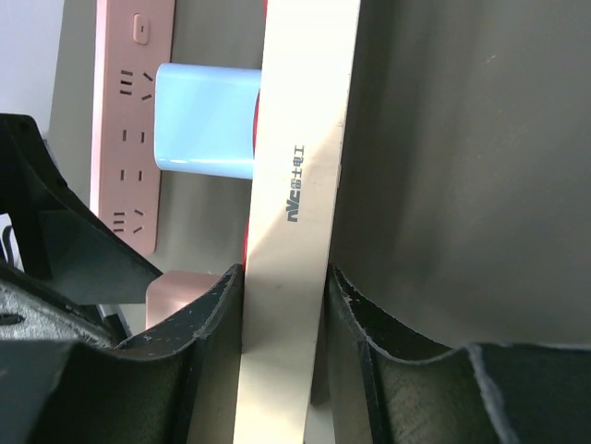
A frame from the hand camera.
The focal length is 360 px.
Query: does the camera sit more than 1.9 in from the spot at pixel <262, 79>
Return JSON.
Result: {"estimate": true}
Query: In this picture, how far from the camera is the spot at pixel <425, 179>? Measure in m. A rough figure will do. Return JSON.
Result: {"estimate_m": 0.14}
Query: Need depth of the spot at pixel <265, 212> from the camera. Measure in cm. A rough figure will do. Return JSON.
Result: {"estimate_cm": 12}
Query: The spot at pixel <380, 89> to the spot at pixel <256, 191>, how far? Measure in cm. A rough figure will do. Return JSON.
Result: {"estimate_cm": 7}
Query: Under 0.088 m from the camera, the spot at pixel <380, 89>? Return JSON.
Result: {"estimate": false}
